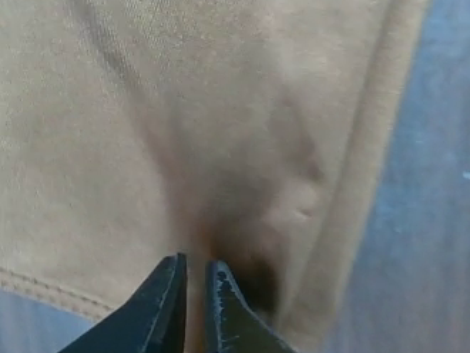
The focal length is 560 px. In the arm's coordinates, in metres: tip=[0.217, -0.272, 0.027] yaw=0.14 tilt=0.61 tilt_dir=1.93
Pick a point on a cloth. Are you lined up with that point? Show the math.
Cloth: pixel (63, 60)
Where the gripper would land if lowered vertically: (203, 253)
Offset right in the picture ≈ -0.038 m
Offset up in the picture ≈ 0.054 m
Picture right, in the arm's axes = (cos(yaw), sin(yaw)) = (cos(0.14), sin(0.14)) = (0.990, 0.140)
Picture up, in the arm's axes = (-sin(yaw), cos(yaw)) = (-0.140, 0.990)
Move = offset right × picture right + offset up × picture up = -0.038 × (0.990, 0.140) + 0.054 × (-0.140, 0.990) = (-0.045, 0.048) m
New position = tip + move = (0.217, -0.272) + (-0.045, 0.048) = (0.172, -0.224) m
Distance to move = √((-0.045)² + 0.048²) = 0.066 m
Lined up (within 0.02 m)? 0.066 ≥ 0.02, so no
